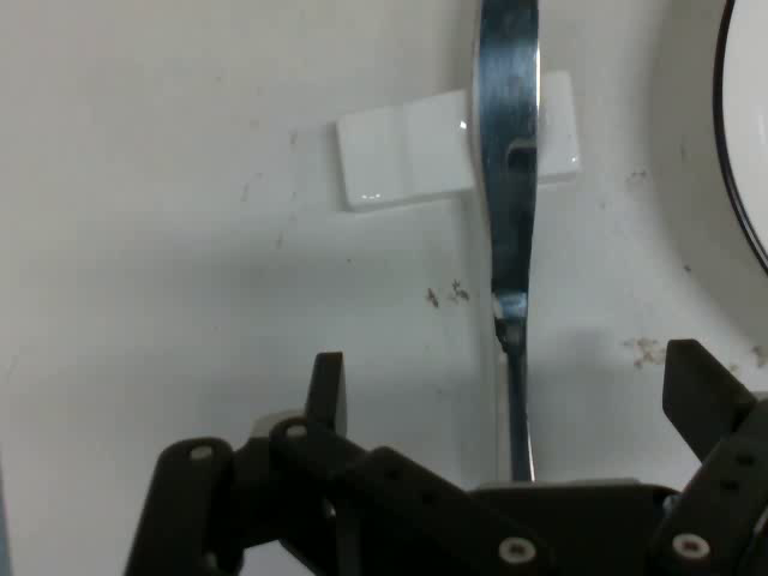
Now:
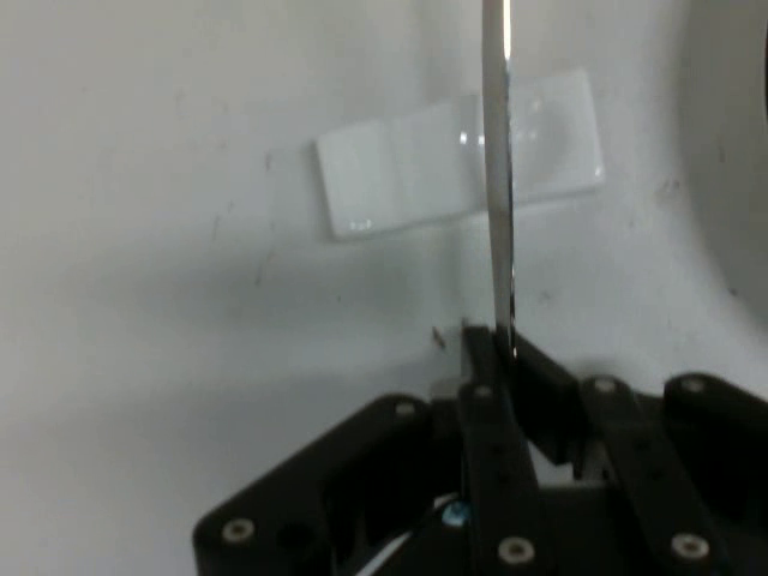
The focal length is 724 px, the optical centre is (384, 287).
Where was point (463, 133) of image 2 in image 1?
[463, 121]
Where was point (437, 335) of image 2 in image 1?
[432, 295]
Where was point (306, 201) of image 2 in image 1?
[325, 174]
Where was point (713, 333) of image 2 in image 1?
[668, 303]
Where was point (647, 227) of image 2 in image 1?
[617, 210]
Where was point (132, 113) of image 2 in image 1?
[178, 91]
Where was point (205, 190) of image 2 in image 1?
[238, 161]
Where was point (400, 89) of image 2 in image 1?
[411, 81]
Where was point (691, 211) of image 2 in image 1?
[655, 198]
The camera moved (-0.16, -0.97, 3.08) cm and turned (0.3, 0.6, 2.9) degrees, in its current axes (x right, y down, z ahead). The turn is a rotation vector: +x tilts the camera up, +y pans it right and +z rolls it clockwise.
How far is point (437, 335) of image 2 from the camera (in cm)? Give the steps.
Same point in image 1: (432, 295)
Lens distortion: small
Without the rotation = (432, 295) rotated by (-0.3, -0.6, -2.9) degrees = (425, 297)
Parallax in y = 297 - 335 = -38 px
Pixels from centre = 297 - 287 = 10 px
Depth = (focal length * move down - pixels from centre * move ahead) / parallax = (724 * (-0.97) - 10 * 3.08) / (-38) = (-702.28 - 30.8) / (-38) = -733.08 / (-38) = 19.3 cm
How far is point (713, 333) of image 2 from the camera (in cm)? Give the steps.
Same point in image 1: (668, 303)
Lens distortion: small
Without the rotation = (668, 303) rotated by (-0.3, -0.6, -2.9) degrees = (660, 293)
Parallax in x = 660 - 713 = -53 px
Pixels from centre = 660 - 384 = 276 px
Depth = (focal length * move right - pixels from centre * move ahead) / parallax = (724 * (-0.16) - 276 * 3.08) / (-53) = (-115.84 - 850.08) / (-53) = -965.92 / (-53) = 18.2 cm
